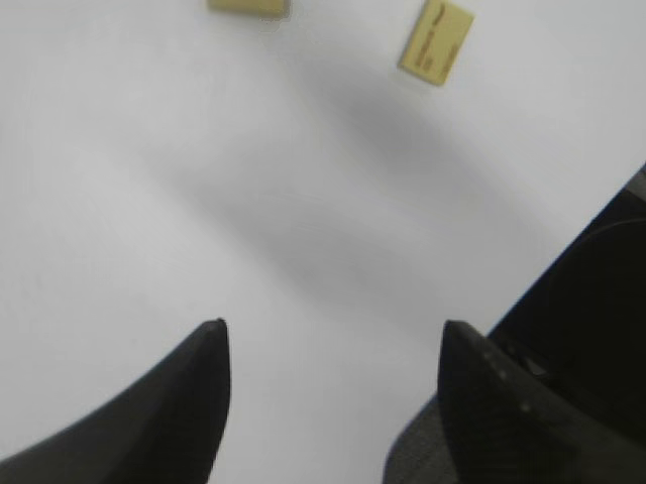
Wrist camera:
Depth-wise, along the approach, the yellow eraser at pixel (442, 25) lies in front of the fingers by 12.8 cm.
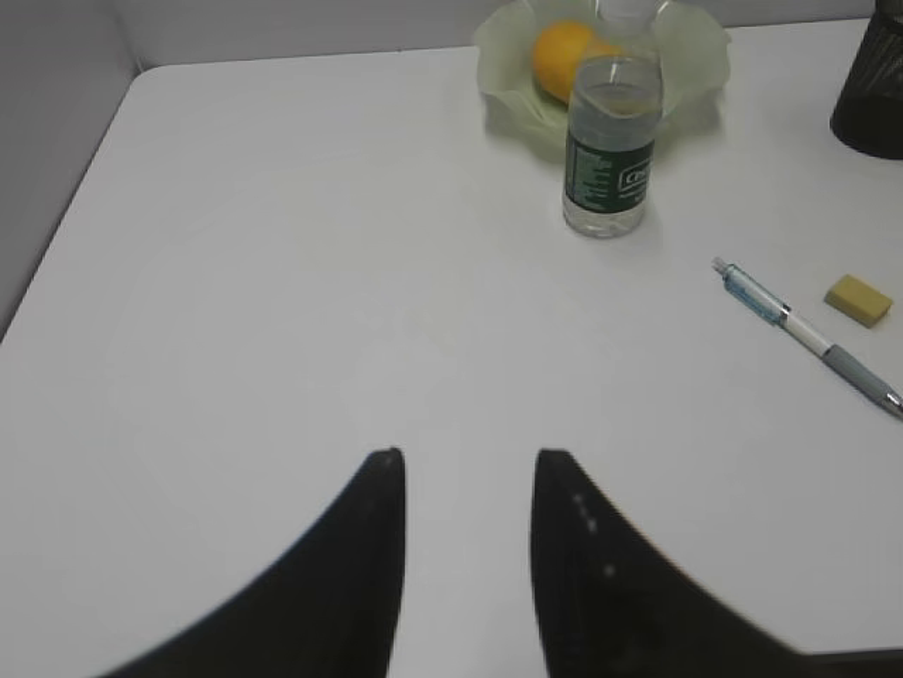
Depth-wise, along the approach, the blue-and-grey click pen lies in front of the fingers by 33.2 cm.
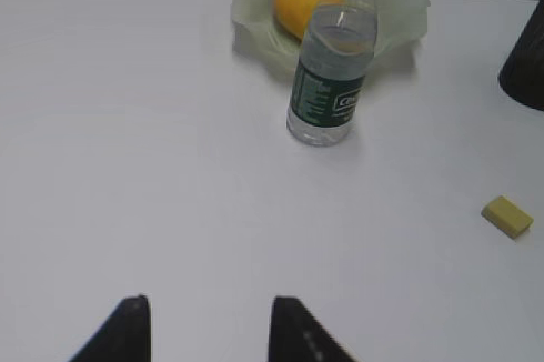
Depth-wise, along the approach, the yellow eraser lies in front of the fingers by 31.1 cm.
